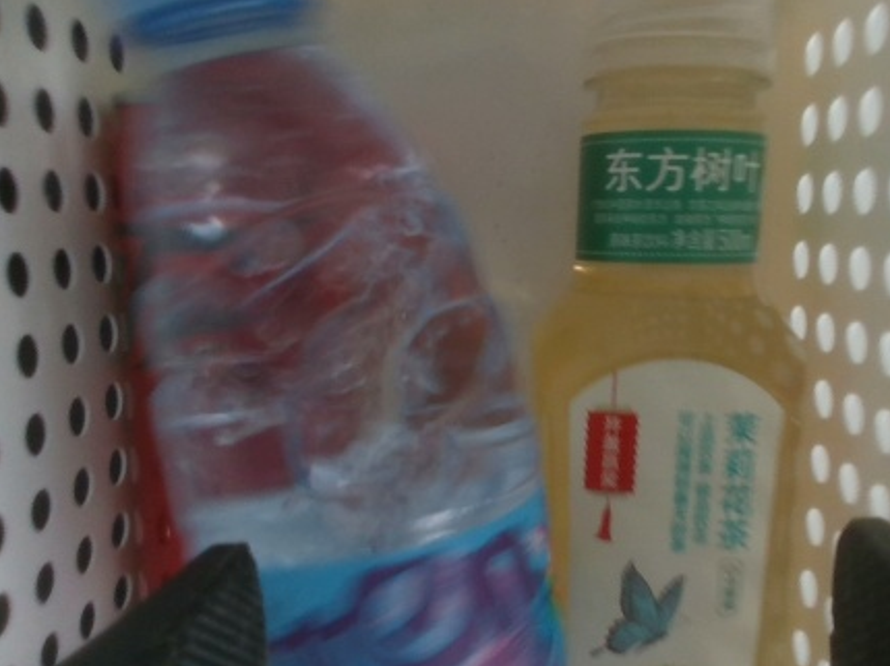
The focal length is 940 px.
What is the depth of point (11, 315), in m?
0.180
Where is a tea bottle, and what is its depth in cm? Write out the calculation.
Pixel: (669, 425)
Edges: (535, 364), (799, 364)
Size in pixels = 799 - 535 = 264 px
Physical size ≈ 5.4 cm
Distance = focal length × physical size / size in pixels = 940 × 5.4 / 264 = 19.2 cm
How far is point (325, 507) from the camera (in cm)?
17.8
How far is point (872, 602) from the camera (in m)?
0.107
